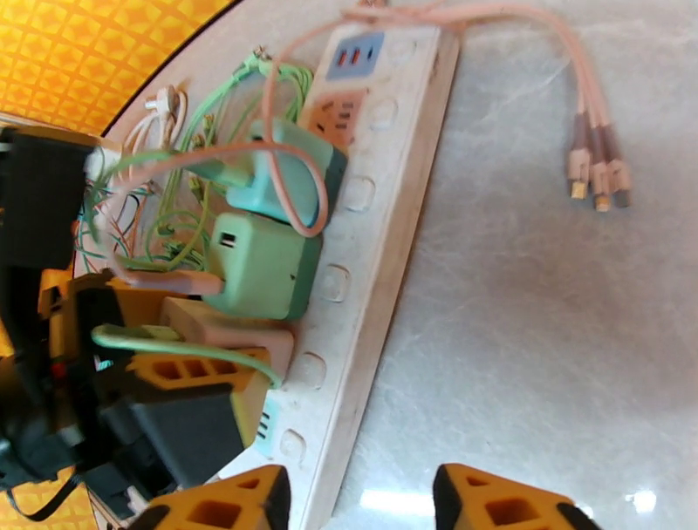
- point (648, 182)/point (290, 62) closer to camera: Point (648, 182)
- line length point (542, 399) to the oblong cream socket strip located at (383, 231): 0.103 meters
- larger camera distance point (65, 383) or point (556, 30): Point (556, 30)
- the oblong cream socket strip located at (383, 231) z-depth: 0.160 meters
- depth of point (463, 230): 0.170 meters
